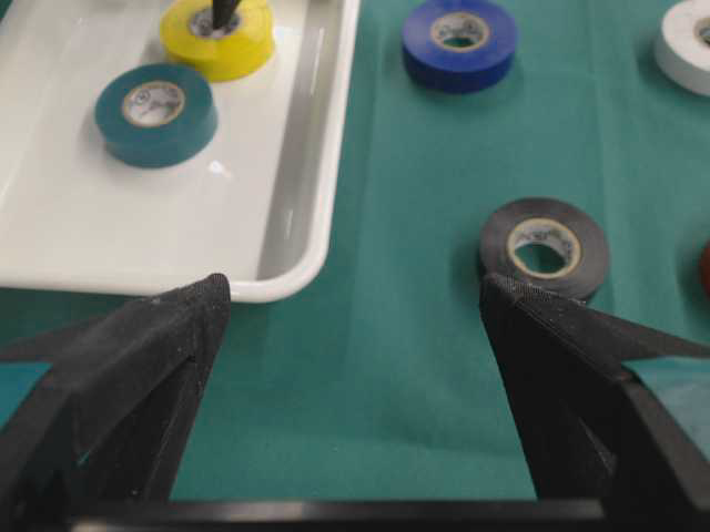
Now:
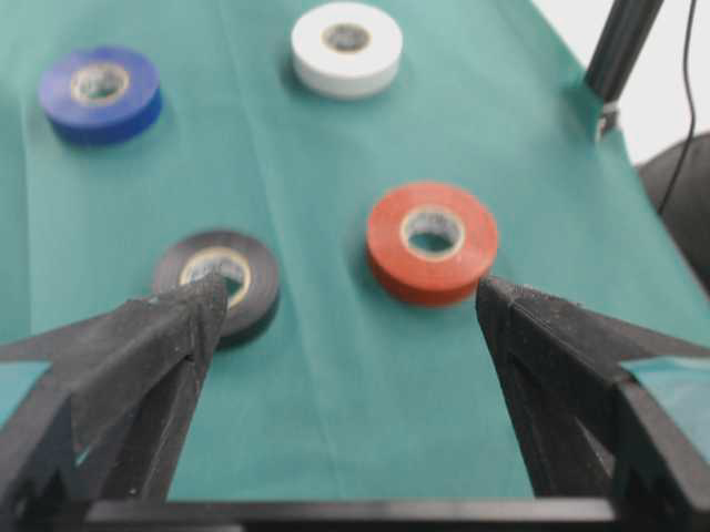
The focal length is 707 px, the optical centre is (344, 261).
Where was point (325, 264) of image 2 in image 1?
[653, 262]
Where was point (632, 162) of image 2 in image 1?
out of view
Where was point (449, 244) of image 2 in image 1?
out of view
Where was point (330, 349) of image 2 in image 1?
hidden
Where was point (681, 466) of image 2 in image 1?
on the gripper
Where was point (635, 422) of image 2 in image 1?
on the gripper
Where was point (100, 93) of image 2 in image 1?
[455, 42]
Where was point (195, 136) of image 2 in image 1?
[539, 103]
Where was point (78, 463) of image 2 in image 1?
on the gripper
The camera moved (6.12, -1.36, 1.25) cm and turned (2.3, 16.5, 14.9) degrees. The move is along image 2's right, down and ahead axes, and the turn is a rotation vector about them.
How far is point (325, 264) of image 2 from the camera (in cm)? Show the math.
In image 1: (653, 262)
Lens distortion: small
Without the rotation = (653, 262) rotated by (-2.3, -16.5, -14.9) degrees = (428, 241)
Parallax in x = 428 - 325 = 103 px
Pixels from centre = 428 - 344 = 84 px
Depth = (focal length * move right - pixels from centre * move ahead) / parallax = (707 * 6.12 - 84 * 1.25) / 103 = (4326.84 - 105) / 103 = 4221.84 / 103 = 41.0 cm
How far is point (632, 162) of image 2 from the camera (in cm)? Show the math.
In image 1: out of view, so can't triangulate
Depth by eye ~ 47.9 cm
